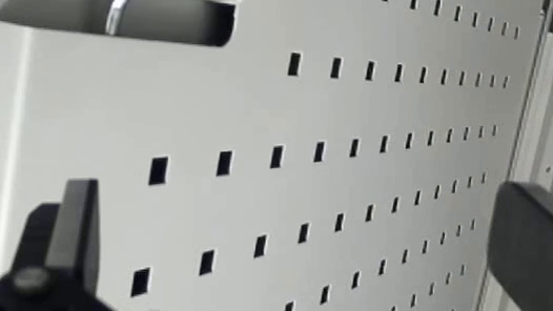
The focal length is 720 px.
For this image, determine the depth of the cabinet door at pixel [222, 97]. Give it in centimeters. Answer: 26.2 cm.
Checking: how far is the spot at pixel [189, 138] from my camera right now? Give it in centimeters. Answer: 24.9 cm.
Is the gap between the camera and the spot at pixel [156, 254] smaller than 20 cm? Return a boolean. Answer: False
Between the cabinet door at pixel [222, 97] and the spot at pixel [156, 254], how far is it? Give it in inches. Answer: 2.4 in.
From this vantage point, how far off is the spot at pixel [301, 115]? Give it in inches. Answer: 12.6 in.
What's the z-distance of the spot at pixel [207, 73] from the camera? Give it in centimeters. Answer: 25.0 cm.
